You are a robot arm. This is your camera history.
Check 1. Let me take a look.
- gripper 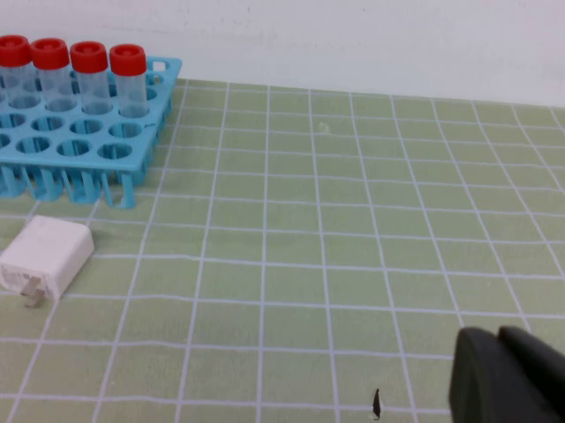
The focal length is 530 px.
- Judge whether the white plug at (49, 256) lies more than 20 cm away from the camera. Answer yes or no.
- Yes
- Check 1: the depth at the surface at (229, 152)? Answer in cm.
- 54.6 cm
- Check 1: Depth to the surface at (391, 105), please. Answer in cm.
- 65.2 cm
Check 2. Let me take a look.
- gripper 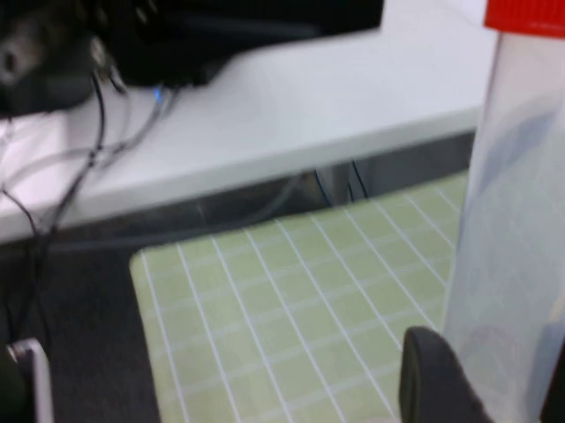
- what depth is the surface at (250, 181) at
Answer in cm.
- 60.9 cm
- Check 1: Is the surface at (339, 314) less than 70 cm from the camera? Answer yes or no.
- Yes
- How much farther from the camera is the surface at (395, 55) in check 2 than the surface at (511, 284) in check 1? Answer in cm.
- 31.9 cm
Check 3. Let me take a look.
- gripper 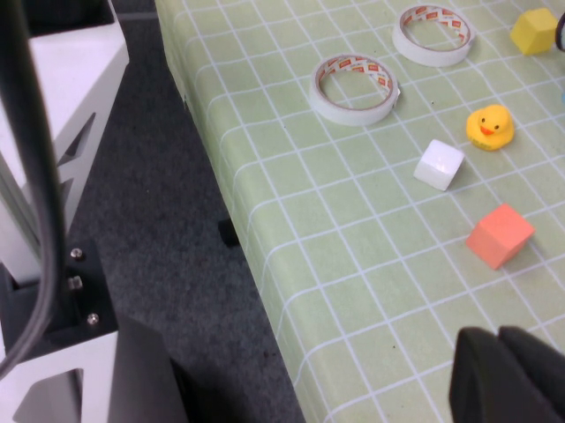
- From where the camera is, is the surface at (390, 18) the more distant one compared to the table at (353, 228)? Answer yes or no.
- Yes
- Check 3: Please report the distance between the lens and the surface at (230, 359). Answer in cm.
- 110.8 cm
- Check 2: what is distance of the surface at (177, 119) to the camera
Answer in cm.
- 65.2 cm
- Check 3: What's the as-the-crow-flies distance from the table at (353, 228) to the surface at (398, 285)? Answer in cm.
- 6.7 cm
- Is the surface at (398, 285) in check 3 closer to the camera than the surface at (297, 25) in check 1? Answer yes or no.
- Yes
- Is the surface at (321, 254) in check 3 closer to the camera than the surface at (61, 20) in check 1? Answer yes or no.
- Yes
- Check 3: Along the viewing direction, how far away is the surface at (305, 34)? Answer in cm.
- 63.5 cm
